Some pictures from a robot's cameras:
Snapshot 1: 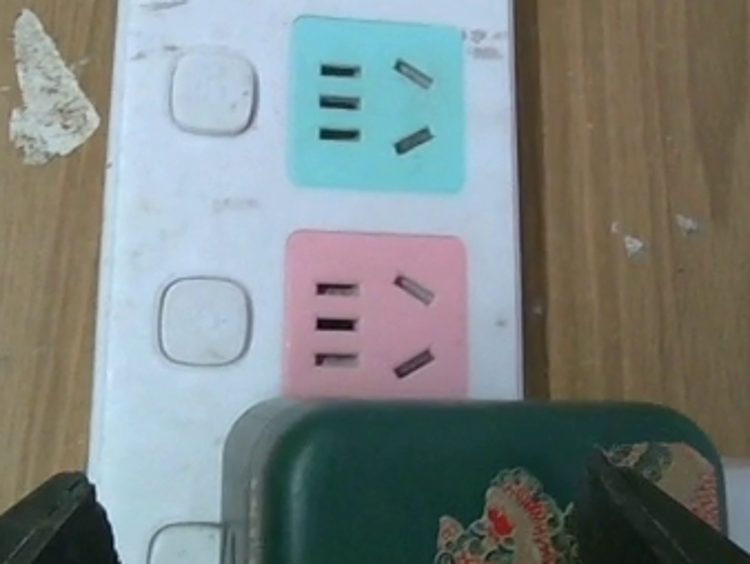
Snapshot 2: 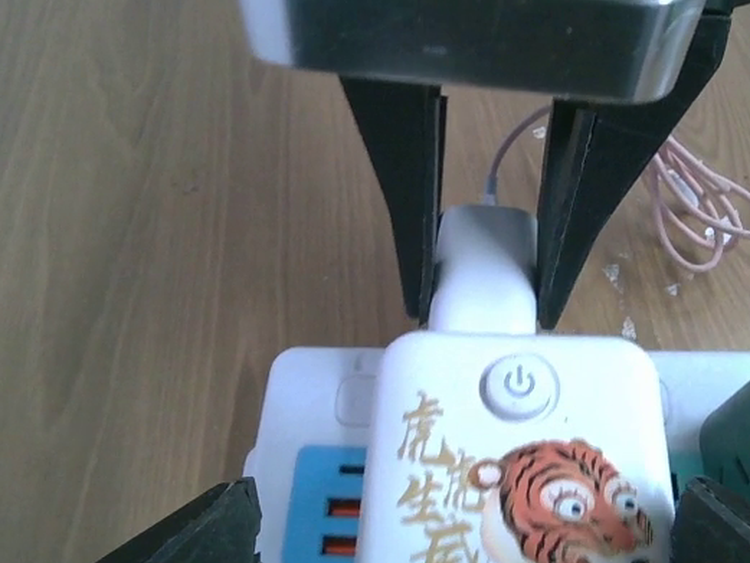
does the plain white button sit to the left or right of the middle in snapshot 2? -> right
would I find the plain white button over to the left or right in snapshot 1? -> left
